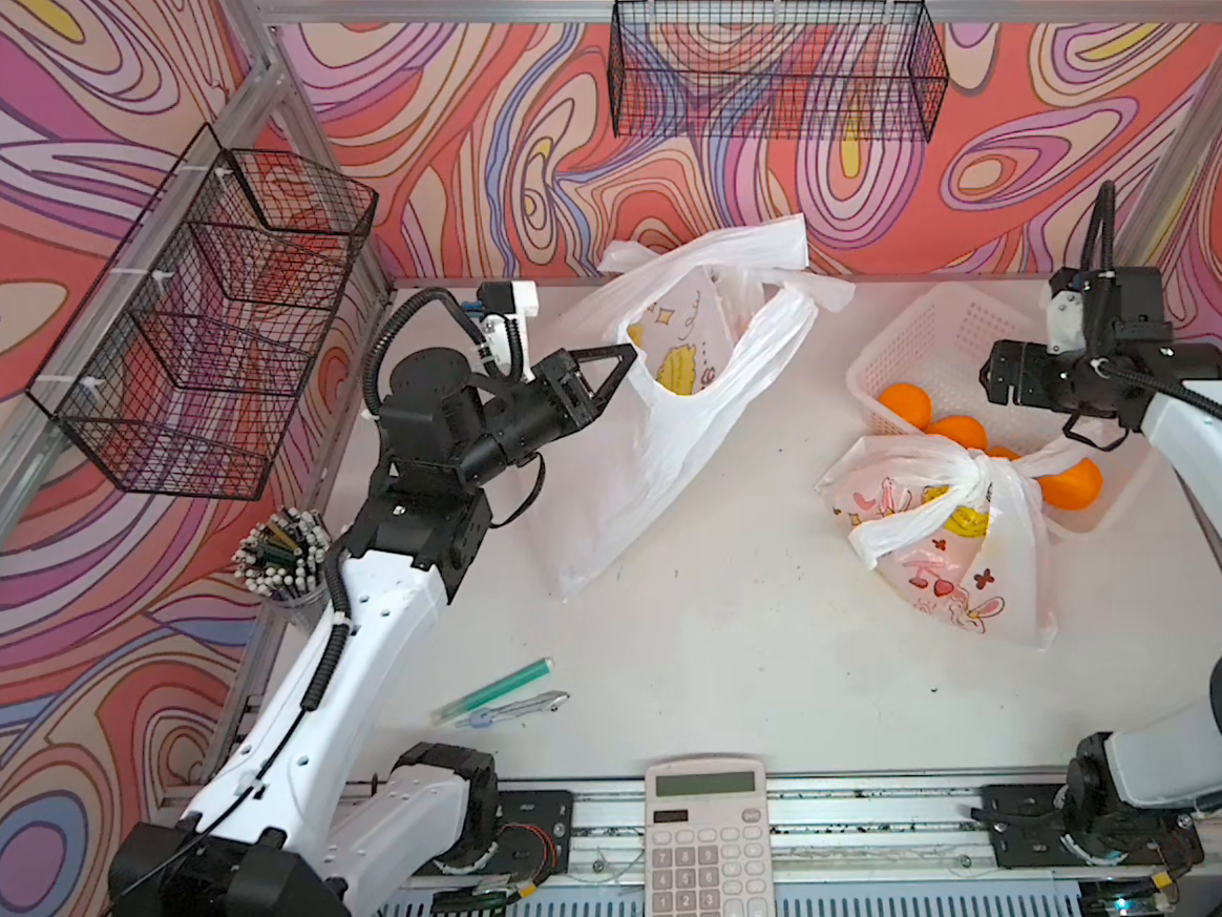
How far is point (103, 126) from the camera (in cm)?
70.7
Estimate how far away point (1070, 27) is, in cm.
96.1
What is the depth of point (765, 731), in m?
0.82
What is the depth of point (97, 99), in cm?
70.1
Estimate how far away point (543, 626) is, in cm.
81.6
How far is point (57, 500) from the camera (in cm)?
66.0
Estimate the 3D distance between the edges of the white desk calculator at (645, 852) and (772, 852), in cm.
11.9
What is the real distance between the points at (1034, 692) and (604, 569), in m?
0.48
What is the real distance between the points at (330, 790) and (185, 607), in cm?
50.2
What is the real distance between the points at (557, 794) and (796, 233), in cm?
60.4
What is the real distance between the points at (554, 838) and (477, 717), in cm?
14.6
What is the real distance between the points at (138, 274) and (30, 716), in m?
0.38
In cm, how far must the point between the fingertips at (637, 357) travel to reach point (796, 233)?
20.1
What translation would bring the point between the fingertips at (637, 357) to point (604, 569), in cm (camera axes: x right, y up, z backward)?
-4.8, -22.7, -11.5
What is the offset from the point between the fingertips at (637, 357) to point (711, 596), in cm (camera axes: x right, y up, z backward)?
6.6, -28.2, -20.1
